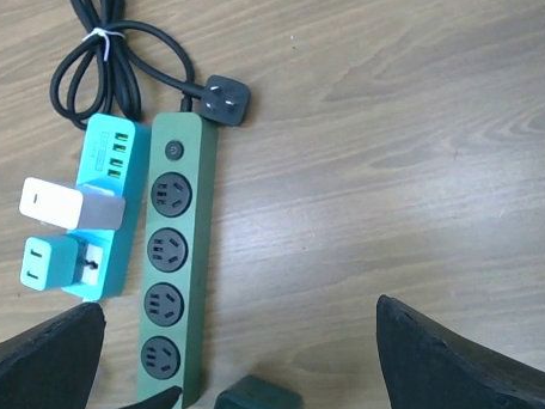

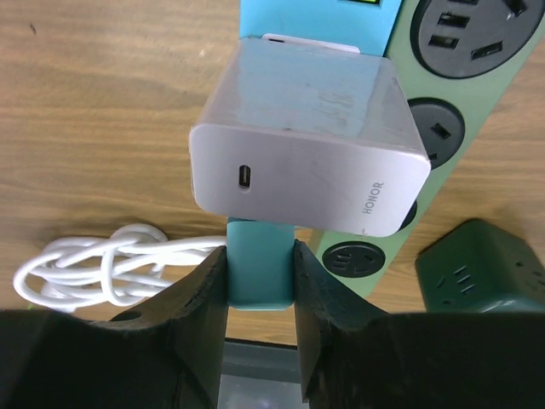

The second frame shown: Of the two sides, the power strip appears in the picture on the right.
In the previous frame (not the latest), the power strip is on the left.
